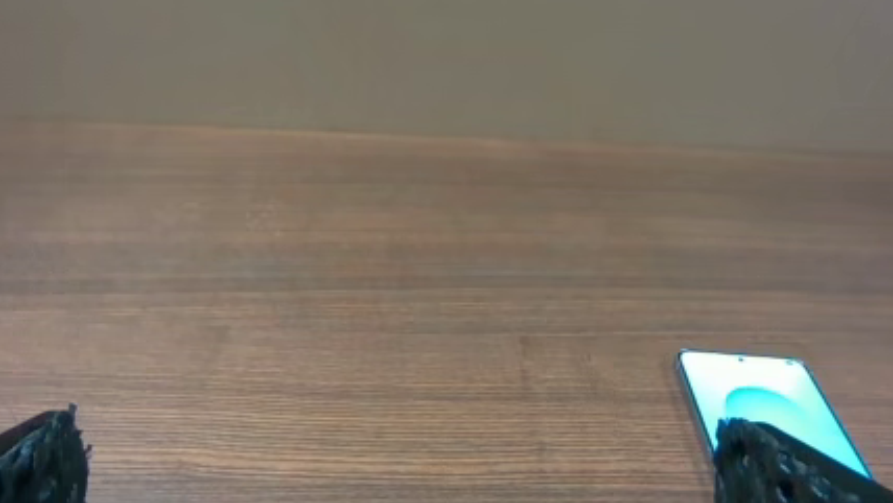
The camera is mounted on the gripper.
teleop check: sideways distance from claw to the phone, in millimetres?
175 millimetres right

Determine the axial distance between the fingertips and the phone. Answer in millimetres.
205 millimetres

